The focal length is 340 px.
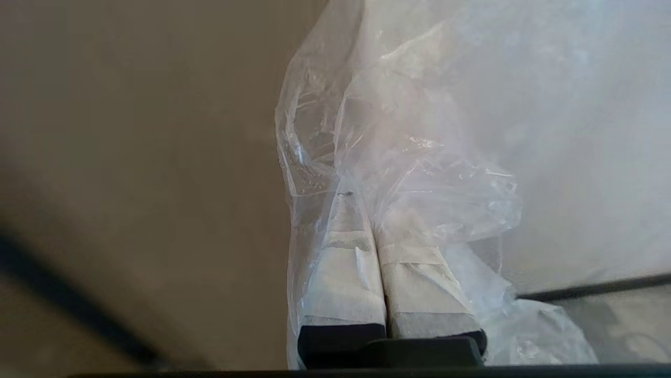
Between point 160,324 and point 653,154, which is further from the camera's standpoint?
point 653,154

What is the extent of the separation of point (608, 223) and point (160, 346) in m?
0.748

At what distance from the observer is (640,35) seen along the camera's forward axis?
354 millimetres

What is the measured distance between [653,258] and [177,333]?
967mm

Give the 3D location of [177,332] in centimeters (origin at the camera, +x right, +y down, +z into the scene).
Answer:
(-17.1, 14.6, 36.3)

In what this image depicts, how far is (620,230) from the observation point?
0.648 metres

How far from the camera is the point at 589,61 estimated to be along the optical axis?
0.365 metres

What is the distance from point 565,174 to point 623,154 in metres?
0.081

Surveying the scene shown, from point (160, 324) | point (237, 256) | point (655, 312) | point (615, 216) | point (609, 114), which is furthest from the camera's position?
point (655, 312)

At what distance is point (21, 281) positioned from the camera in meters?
0.265

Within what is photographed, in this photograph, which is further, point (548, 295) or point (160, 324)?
point (548, 295)

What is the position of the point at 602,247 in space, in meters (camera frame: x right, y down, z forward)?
(0.537, 0.104, 0.687)

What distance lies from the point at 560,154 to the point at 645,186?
0.718ft

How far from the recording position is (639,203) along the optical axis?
1.918 feet

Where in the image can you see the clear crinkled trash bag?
[419, 158]

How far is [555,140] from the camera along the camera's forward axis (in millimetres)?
442

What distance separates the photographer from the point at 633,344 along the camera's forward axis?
2.499ft
